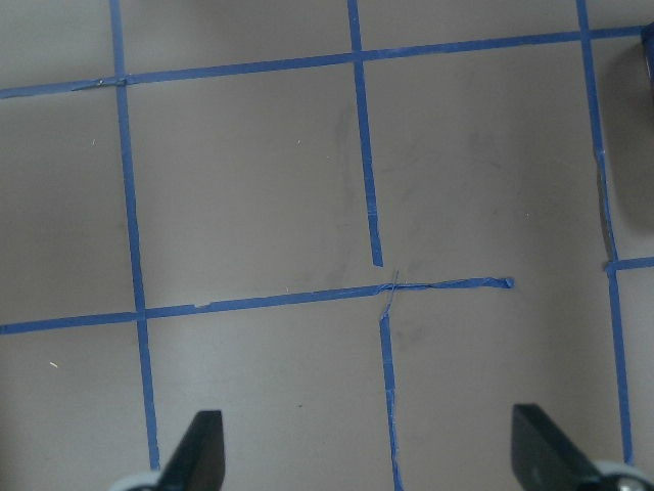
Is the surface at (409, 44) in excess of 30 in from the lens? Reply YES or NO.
NO
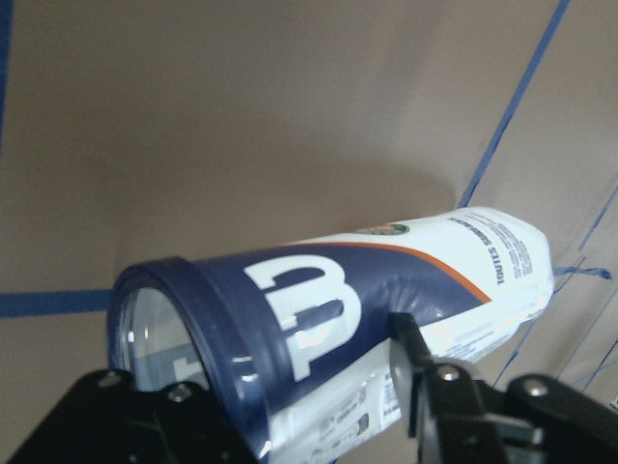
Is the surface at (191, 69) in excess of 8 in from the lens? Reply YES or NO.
NO
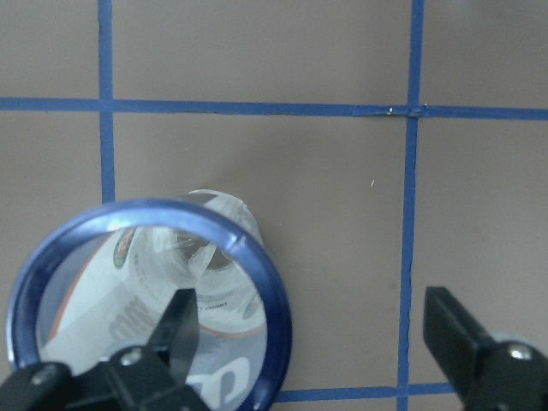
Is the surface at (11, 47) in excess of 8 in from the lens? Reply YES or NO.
YES
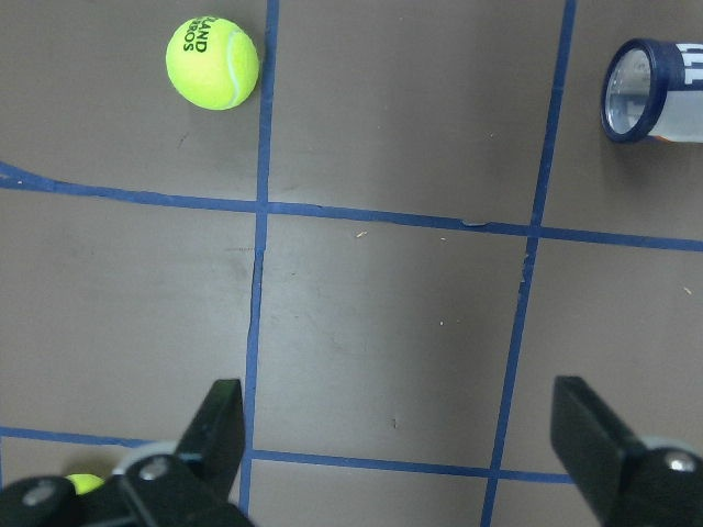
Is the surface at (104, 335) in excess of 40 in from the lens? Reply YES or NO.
NO
